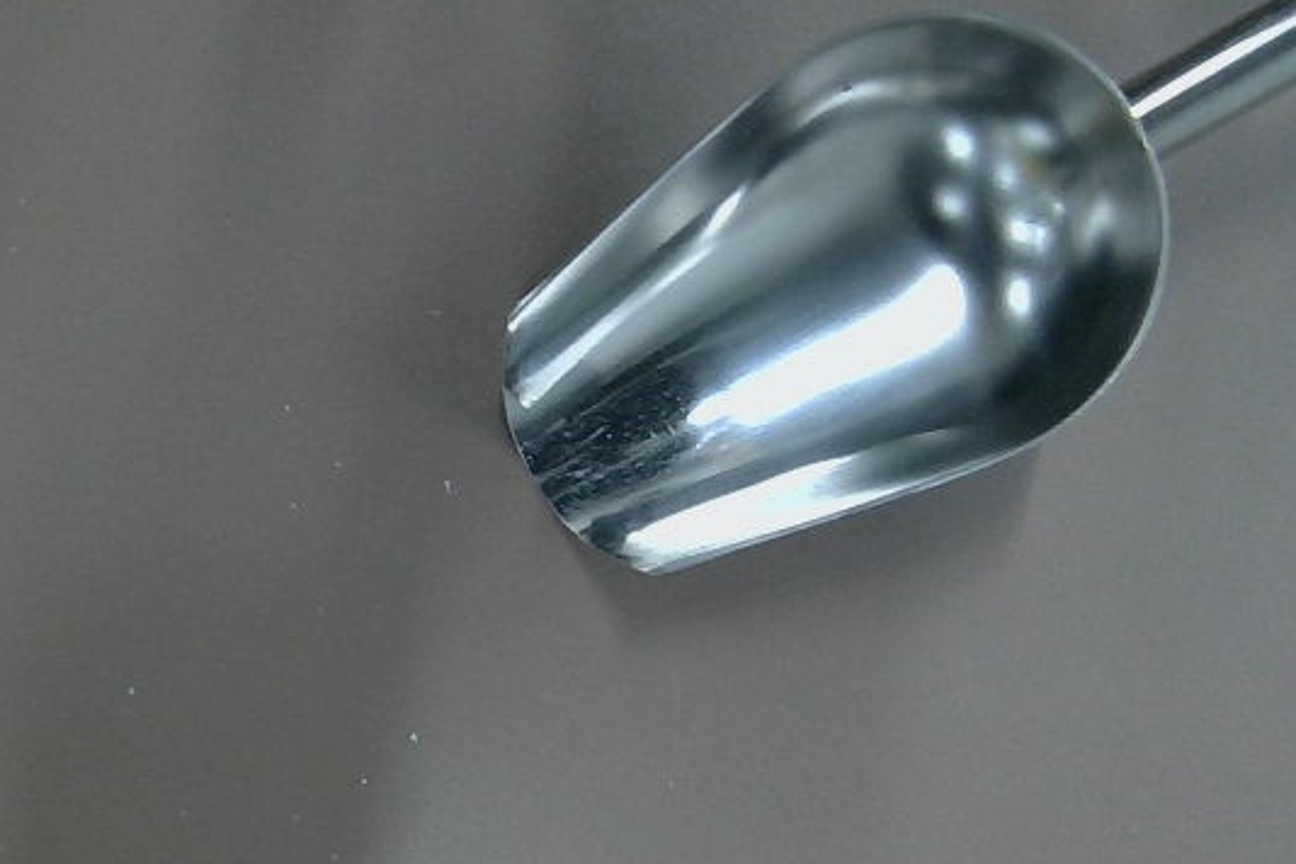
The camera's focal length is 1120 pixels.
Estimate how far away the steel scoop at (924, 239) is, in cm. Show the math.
Actual size ≈ 9.7 cm
Edges: (856, 34), (998, 460)
Apparent size = √((998 − 856)² + (460 − 34)²) = 449 px
Distance = focal length × actual size ÷ apparent size = 1120 × 9.7 ÷ 449 = 24.2 cm
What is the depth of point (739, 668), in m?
0.279
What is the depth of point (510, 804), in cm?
27.8
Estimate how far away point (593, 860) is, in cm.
27.8
